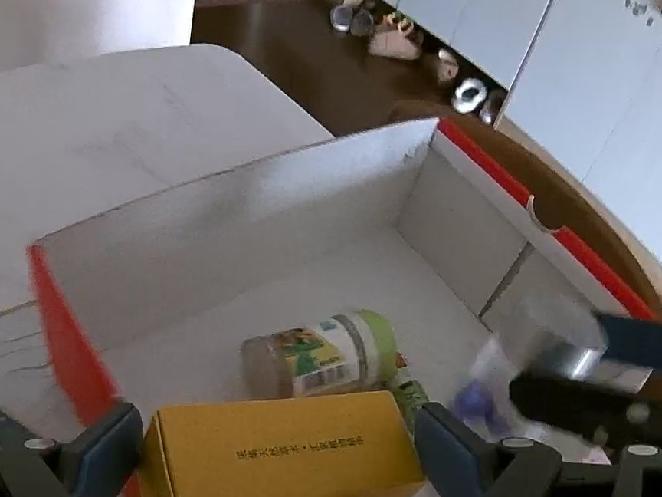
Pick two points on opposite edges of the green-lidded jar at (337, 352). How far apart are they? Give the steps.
Physical span ≈ 8.7 cm
Edges: (244, 369), (395, 343)
Apparent span = √((395 - 244)² + (369 - 343)²) = 153 px
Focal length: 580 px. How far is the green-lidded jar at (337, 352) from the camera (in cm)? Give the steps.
Depth = focal length · physical span / apparent span = 580 · 8.7 / 153 = 33.0 cm
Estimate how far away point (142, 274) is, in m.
0.296
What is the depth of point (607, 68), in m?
1.531
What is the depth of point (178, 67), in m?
0.545
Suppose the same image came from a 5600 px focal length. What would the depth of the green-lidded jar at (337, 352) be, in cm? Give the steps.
Depth = focal length · physical span / apparent span = 5600 · 8.7 / 153 = 318.4 cm
